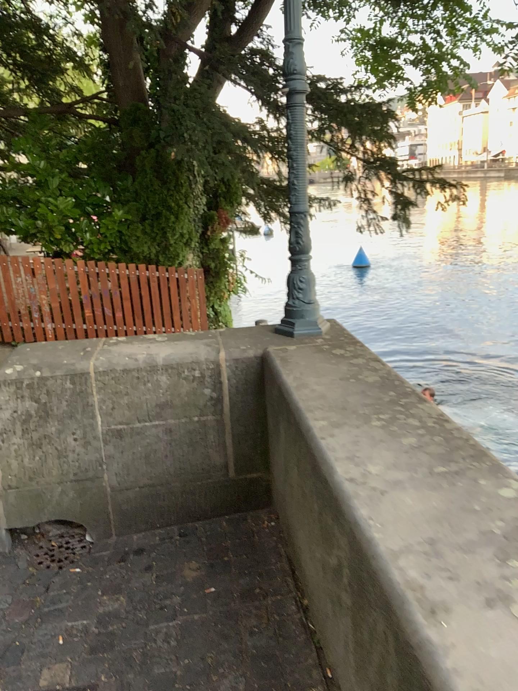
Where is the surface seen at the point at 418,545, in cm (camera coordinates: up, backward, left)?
(-40, -114, -31)

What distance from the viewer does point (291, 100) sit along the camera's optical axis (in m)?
2.49

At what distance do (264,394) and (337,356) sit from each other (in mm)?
382

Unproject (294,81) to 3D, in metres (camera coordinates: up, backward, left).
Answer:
(1.14, -2.50, -0.15)

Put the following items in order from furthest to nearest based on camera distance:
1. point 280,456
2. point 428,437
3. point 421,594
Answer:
point 280,456, point 428,437, point 421,594

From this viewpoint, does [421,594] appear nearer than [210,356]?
Yes

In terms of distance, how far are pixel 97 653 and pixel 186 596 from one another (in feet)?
1.21

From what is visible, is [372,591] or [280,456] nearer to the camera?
[372,591]

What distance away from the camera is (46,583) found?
2.34 meters

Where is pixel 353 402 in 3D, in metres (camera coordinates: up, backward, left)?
(-0.19, -1.86, -0.30)

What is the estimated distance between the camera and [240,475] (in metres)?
2.66

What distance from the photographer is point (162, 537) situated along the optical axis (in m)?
2.57

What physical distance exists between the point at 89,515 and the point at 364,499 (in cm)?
170

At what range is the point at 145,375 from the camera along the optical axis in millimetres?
2477

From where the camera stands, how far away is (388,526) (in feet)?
3.97

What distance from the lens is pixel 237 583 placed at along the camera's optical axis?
2215 mm

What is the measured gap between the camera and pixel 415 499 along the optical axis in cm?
130

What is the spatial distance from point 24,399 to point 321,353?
126cm

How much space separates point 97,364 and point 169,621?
1.05 m

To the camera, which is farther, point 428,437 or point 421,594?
point 428,437

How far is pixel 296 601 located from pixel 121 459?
0.98 metres

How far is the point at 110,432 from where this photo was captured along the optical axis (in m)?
2.52

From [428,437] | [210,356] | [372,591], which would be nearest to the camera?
[372,591]
